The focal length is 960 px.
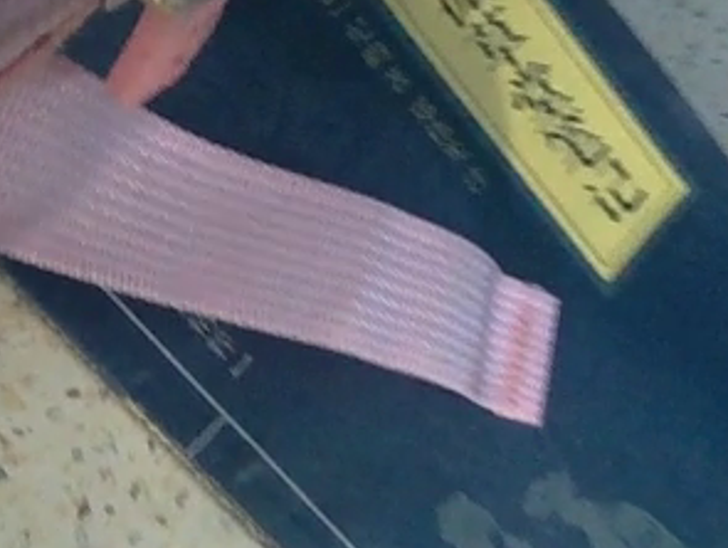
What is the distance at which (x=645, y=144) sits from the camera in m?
0.210

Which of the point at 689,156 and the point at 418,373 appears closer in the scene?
the point at 418,373

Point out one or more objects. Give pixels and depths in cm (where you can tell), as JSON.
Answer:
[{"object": "short pink woven strap", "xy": [245, 250]}, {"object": "yellow title label", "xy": [509, 60], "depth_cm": 19.7}]

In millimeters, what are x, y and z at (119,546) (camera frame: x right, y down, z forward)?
(-41, 46, 161)

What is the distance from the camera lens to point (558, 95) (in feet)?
0.663

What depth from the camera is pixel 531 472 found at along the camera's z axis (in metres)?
0.190

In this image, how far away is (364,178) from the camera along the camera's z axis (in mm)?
181

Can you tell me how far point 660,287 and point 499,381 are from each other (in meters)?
0.046

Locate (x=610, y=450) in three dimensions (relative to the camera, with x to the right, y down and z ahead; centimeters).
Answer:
(5.0, 3.6, 19.8)

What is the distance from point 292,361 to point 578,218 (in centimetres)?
7.0

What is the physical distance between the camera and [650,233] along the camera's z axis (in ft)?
0.684

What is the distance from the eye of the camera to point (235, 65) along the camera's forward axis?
172 millimetres

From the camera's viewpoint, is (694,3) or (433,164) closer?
(433,164)

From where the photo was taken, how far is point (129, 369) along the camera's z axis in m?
0.159

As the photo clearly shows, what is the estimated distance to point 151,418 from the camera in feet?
0.525

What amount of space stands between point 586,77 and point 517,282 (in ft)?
0.159

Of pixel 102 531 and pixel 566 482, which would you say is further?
pixel 566 482
